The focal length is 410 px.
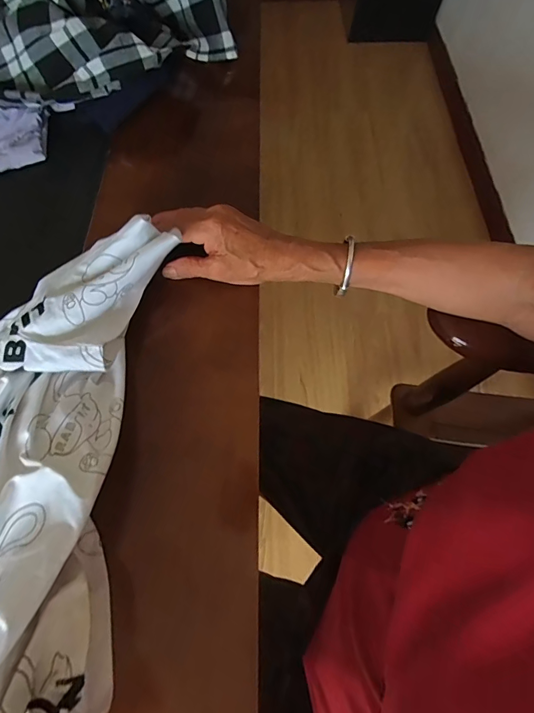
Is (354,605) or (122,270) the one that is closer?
(122,270)

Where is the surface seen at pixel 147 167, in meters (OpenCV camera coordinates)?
(-0.151, -0.239, 0.474)

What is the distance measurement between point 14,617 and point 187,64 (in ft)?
2.102

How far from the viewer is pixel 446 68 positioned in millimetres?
1435

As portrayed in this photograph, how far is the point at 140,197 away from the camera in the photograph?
497 mm

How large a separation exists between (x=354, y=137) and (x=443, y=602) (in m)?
1.464

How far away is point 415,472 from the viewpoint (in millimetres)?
513

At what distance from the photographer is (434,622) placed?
0.286m

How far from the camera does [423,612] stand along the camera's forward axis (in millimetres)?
298

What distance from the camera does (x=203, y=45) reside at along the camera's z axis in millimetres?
507

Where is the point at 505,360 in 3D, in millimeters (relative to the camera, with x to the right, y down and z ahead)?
(212, -3, 413)

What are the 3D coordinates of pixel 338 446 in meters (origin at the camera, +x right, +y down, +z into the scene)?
(0.084, 0.103, 0.564)

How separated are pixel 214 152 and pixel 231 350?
9.80 inches

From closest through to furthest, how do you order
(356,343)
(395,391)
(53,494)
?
(53,494) → (395,391) → (356,343)

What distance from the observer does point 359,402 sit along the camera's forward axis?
115.6 centimetres

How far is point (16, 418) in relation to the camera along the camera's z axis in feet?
0.988

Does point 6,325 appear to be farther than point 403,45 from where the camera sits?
No

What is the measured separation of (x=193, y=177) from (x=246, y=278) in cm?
18.7

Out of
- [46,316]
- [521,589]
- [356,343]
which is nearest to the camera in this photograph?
[521,589]

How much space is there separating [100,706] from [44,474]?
0.126m

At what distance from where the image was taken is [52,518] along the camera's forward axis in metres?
0.275

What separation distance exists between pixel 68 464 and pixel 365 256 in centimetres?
29.3

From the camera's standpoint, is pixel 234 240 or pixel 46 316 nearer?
pixel 46 316
